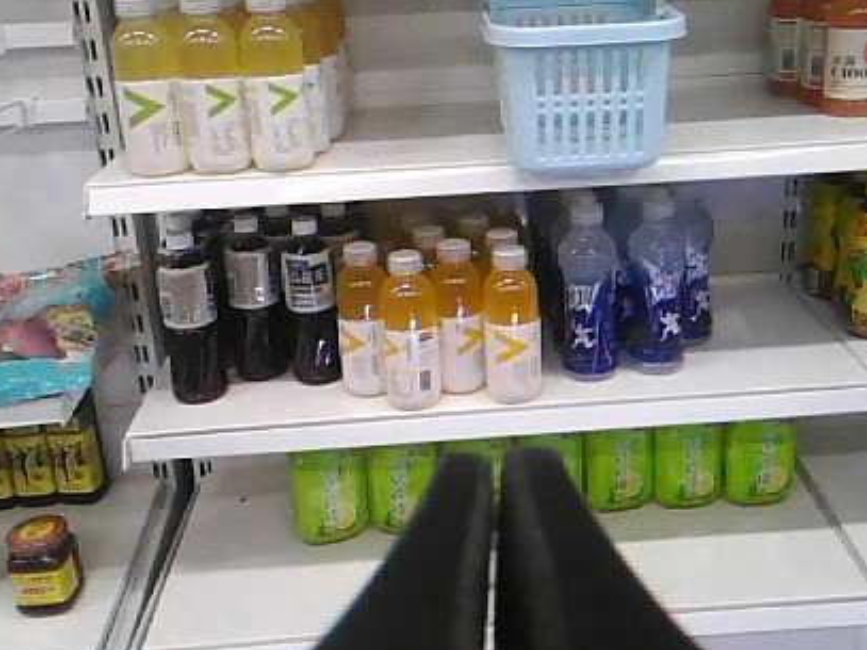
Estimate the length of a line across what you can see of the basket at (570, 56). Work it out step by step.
Physical span ≈ 16.1 cm
Edge pixels: (496, 60), (670, 51)
Apparent span = sqrt((670 - 496)^2 + (60 - 51)^2) = 174 px
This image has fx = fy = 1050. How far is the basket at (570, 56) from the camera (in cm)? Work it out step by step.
Distance = focal length * physical span / apparent span = 1050 * 16.1 / 174 = 97.2 cm
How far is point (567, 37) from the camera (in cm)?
95.9
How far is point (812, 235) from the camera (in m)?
1.41
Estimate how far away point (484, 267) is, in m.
1.14
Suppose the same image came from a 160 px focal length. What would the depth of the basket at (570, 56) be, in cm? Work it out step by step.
Distance = focal length * physical span / apparent span = 160 * 16.1 / 174 = 14.8 cm
